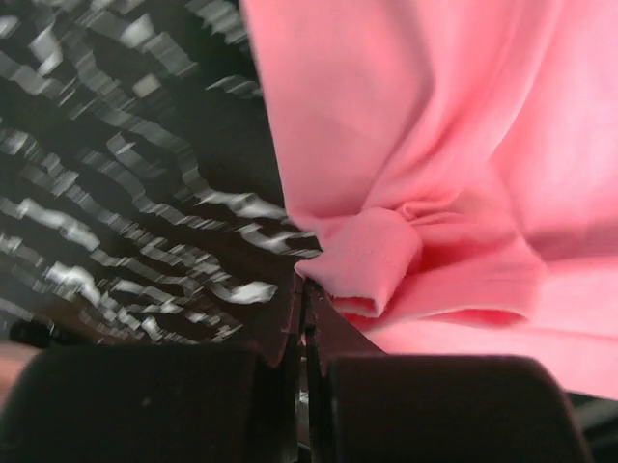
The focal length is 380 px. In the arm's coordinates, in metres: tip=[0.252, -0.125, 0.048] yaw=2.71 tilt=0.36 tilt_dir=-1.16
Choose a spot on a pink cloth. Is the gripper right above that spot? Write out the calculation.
Pink cloth: pixel (445, 129)
Going straight down, the gripper lands at: (321, 246)
Offset right in the picture ≈ 0.043 m
Offset up in the picture ≈ 0.056 m
Picture right, in the arm's axes = (cos(yaw), sin(yaw)) = (cos(2.71), sin(2.71)) = (-0.908, 0.418)
Picture up, in the arm's axes = (-sin(yaw), cos(yaw)) = (-0.418, -0.908)
Move = offset right * picture right + offset up * picture up = 0.043 * (-0.908, 0.418) + 0.056 * (-0.418, -0.908) = (-0.062, -0.033) m
Target = tip + move = (0.252, -0.125) + (-0.062, -0.033) = (0.190, -0.158) m
Length of the move = sqrt((-0.062)^2 + (-0.033)^2) = 0.070 m
Lined up (within 0.02 m)? 0.070 >= 0.02, so no
